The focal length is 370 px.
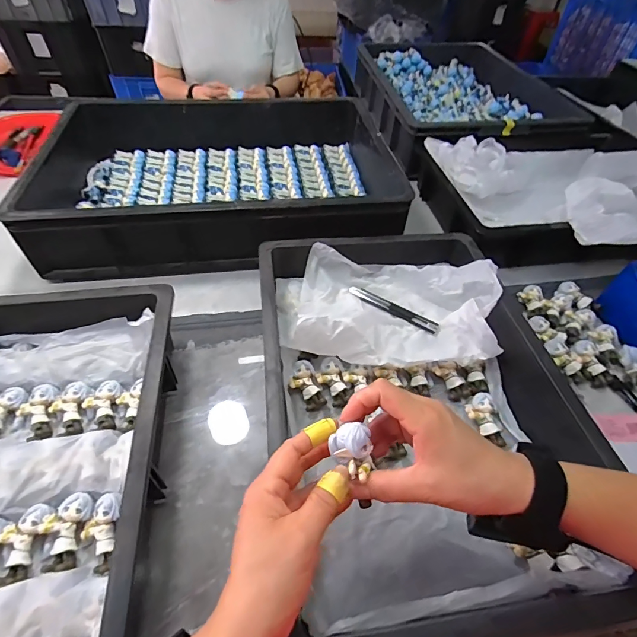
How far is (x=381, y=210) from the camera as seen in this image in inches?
23.03

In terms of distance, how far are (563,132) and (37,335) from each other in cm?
93.8

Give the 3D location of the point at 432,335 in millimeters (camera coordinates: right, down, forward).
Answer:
(153, 24, 501)

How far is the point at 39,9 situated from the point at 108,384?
89.57 inches

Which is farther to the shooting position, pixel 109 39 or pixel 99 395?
pixel 109 39

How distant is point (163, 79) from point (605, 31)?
6.079 feet

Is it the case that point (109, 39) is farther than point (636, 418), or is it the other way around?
point (109, 39)

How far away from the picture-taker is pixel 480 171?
670 millimetres

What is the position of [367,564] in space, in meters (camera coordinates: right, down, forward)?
(0.045, 0.228, 0.345)

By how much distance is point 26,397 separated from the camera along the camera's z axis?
421 millimetres

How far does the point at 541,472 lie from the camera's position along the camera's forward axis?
0.890 ft

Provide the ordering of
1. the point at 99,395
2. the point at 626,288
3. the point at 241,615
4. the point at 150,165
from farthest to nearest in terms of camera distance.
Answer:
the point at 150,165 → the point at 626,288 → the point at 99,395 → the point at 241,615

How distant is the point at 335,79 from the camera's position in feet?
7.037

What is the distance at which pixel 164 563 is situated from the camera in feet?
1.131

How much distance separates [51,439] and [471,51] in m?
1.297

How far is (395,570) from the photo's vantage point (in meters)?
0.344

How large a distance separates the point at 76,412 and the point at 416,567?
386 millimetres

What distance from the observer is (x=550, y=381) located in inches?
15.28

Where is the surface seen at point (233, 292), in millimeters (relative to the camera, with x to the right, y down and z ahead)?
(-132, -40, 579)

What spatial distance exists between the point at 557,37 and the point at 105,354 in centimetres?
253.1

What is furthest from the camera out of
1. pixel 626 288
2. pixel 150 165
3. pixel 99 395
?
pixel 150 165

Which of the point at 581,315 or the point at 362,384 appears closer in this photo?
the point at 362,384

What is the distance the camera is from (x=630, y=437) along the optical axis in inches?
16.77
